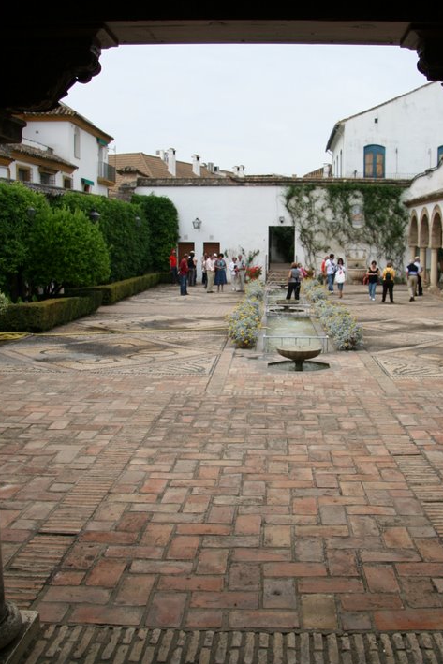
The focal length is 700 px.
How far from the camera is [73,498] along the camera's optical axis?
243 inches

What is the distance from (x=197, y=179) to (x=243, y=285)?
8091 mm

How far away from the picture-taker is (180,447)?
25.0ft

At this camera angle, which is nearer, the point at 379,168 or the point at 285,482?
the point at 285,482

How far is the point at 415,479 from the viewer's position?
6.52 m

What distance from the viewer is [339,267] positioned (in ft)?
88.6

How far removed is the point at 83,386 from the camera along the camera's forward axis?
35.8 feet

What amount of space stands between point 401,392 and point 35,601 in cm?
701

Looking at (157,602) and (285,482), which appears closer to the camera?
(157,602)

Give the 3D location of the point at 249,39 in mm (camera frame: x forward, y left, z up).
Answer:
(3389, -137, 1418)

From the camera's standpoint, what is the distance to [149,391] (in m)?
10.5

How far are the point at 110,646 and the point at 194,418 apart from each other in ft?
16.4

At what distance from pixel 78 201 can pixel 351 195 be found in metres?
16.5

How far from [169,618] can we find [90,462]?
3.15 metres

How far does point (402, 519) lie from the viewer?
5.60m

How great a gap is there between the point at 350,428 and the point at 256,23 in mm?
5888

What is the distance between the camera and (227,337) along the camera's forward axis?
16476mm

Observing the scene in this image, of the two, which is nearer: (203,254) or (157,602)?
(157,602)

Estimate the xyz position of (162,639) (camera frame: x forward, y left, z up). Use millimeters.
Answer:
(3986, 333, -1741)

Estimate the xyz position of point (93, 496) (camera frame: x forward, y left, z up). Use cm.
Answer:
(623, 113, -145)

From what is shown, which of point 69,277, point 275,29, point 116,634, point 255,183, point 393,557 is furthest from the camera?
point 255,183

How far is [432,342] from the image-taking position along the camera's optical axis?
1558 cm

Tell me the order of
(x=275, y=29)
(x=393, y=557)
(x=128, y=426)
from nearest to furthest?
(x=275, y=29)
(x=393, y=557)
(x=128, y=426)
